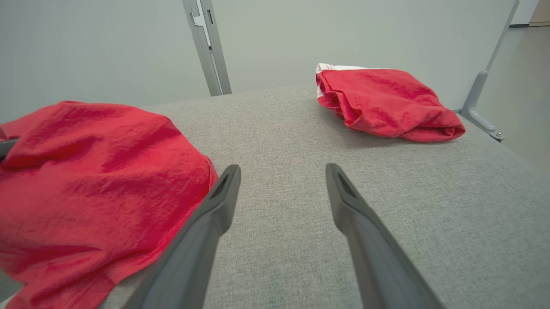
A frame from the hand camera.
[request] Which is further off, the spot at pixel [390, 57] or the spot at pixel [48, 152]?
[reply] spot at pixel [390, 57]
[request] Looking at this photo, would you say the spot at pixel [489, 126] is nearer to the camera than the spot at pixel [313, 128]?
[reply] no
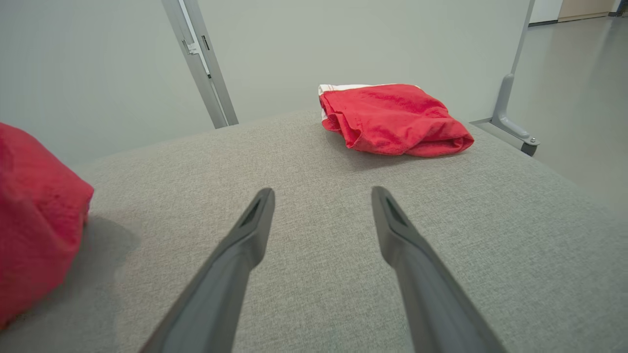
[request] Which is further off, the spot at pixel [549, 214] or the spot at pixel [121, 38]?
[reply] spot at pixel [121, 38]
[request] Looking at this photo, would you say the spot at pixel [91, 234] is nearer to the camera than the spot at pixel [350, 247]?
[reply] no
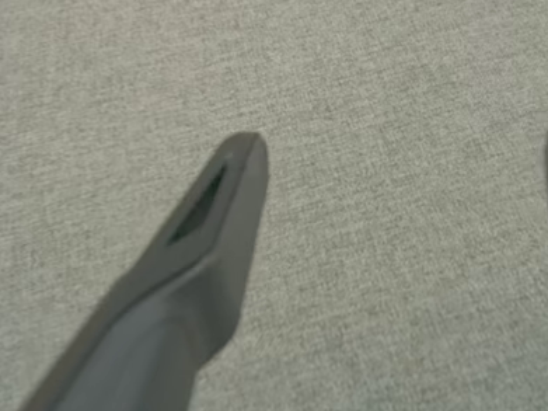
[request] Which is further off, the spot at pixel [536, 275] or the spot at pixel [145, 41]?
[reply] spot at pixel [145, 41]
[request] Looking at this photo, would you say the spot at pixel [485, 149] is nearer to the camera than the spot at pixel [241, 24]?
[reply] yes
